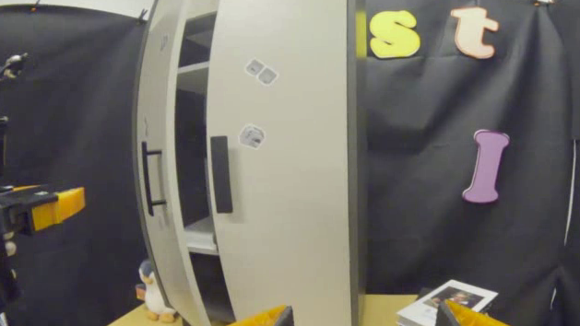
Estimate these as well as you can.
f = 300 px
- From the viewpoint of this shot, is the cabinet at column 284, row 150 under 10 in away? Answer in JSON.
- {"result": false}
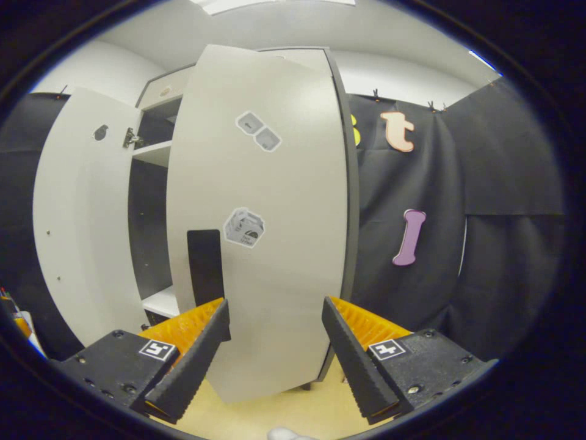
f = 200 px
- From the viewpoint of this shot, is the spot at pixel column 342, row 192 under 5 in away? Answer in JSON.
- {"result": false}
